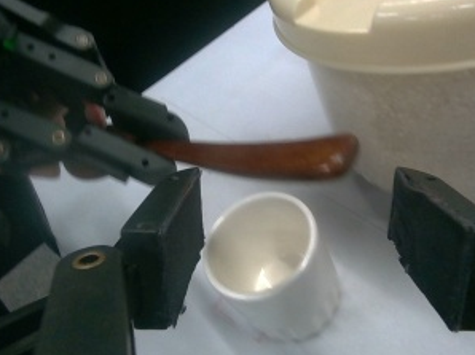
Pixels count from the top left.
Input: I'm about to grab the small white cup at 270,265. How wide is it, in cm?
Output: 5.6 centimetres
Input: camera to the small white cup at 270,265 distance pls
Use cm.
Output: 23.0 centimetres
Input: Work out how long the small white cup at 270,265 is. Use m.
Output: 0.086 metres
